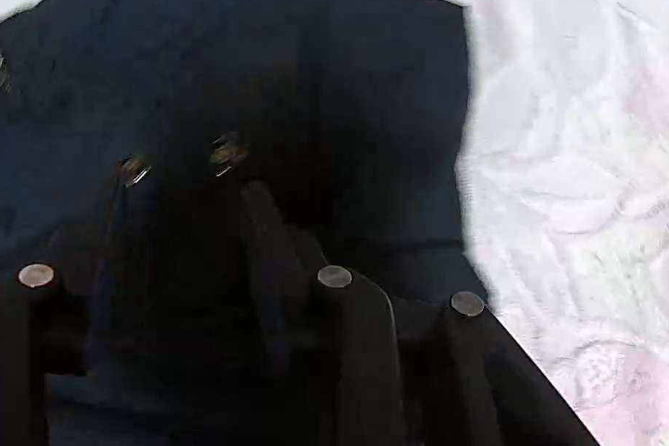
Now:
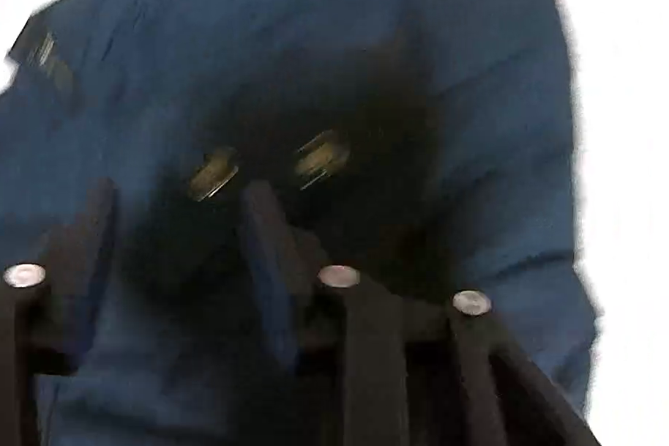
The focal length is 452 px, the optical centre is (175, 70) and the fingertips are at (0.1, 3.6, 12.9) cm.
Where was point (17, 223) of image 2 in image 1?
out of view
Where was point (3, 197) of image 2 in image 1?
out of view
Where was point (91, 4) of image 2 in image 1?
[42, 20]
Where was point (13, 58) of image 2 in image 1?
out of view
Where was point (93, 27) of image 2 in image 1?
[43, 41]
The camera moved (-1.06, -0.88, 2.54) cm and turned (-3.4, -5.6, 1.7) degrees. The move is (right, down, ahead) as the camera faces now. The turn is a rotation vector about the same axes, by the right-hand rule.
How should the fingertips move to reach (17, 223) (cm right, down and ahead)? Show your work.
Match in image 1: out of view, so can't triangulate
Depth ≈ 23.1 cm
Right of the camera ≈ -8.9 cm
Down from the camera ≈ 8.5 cm
Offset = (right, down, depth) - fingertips = (-8.9, 8.5, 23.1) - (0.1, 3.6, 12.9) = (-9.0, 4.9, 10.2) cm
Would closing now pinch that exact spot? no
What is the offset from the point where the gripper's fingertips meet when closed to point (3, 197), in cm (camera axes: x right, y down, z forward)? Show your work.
Match in image 1: out of view, so can't triangulate
Depth ≈ 25.4 cm
Right of the camera ≈ -10.5 cm
Down from the camera ≈ 7.7 cm
Offset = (right, down, depth) - fingertips = (-10.5, 7.7, 25.4) - (0.1, 3.6, 12.9) = (-10.6, 4.1, 12.5) cm
Would closing now pinch that exact spot? no
